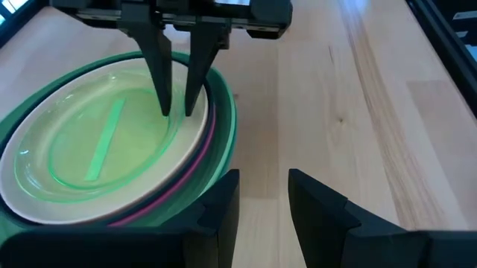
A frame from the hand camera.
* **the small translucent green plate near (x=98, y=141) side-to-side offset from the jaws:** left 154mm
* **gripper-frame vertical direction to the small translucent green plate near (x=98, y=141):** down
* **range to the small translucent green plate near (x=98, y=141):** 240mm
